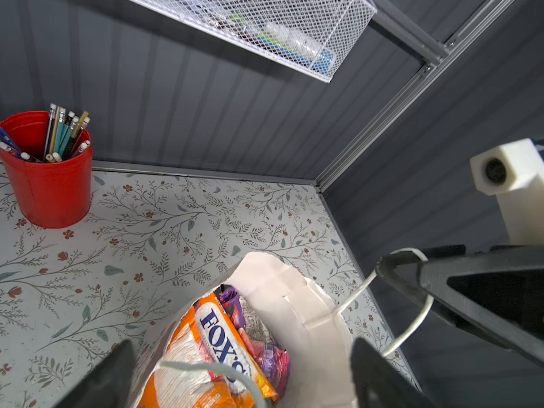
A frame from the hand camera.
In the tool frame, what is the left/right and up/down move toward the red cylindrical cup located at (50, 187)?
It's 276 millimeters left and 42 millimeters down in the gripper's frame.
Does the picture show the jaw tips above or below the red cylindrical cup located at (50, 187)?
In the picture, the jaw tips are below the red cylindrical cup located at (50, 187).
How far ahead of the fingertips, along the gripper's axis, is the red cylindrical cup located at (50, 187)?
The red cylindrical cup located at (50, 187): 279 millimeters.
